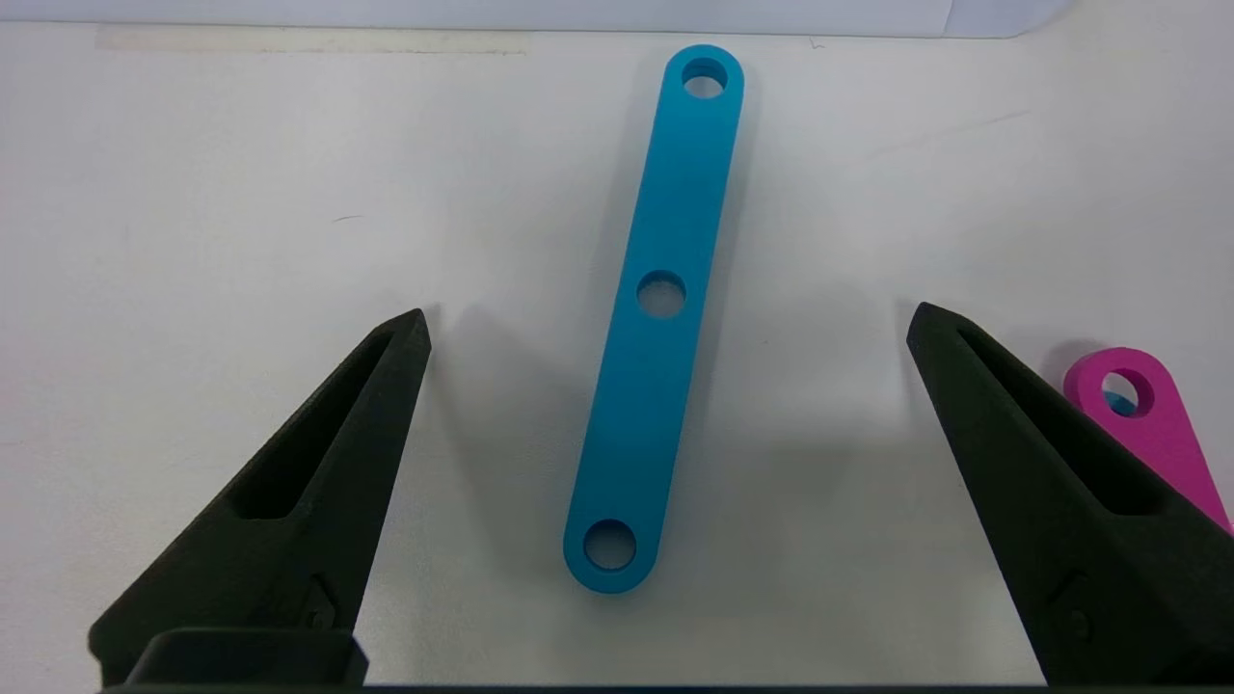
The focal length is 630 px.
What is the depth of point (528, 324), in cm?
14.0
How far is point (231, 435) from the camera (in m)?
0.134
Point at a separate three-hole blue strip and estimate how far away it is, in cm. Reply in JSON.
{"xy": [627, 435], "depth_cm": 12.5}
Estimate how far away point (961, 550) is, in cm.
12.9
